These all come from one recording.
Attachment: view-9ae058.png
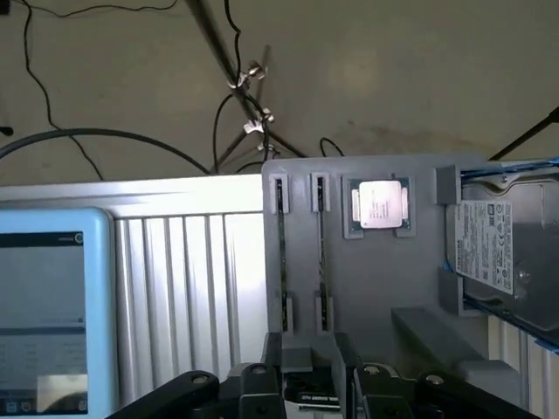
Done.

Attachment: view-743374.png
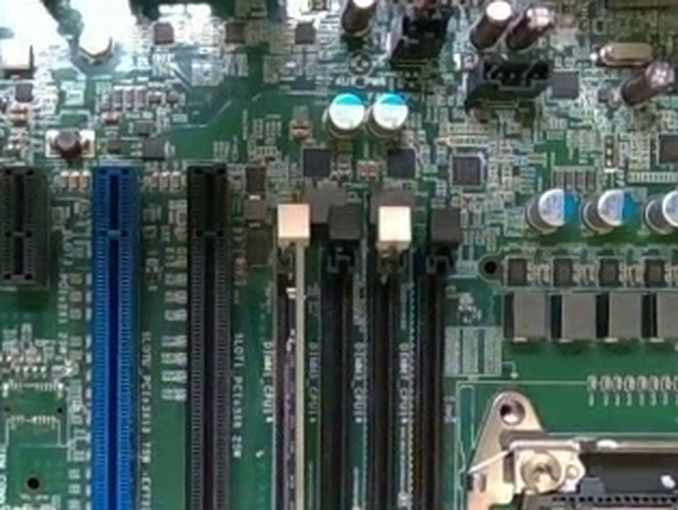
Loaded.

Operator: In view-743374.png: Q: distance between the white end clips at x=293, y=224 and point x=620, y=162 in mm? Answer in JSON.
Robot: {"answer_mm": 78}
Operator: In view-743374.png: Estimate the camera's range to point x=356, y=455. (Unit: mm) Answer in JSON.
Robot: {"answer_mm": 187}
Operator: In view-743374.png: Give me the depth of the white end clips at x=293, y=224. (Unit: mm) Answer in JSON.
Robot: {"answer_mm": 174}
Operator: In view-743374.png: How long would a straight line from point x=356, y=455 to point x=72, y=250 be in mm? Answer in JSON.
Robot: {"answer_mm": 79}
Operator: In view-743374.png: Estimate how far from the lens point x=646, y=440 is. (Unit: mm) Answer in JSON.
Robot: {"answer_mm": 194}
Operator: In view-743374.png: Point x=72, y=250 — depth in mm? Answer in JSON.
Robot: {"answer_mm": 187}
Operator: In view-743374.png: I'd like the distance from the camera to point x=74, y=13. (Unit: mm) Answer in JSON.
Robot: {"answer_mm": 194}
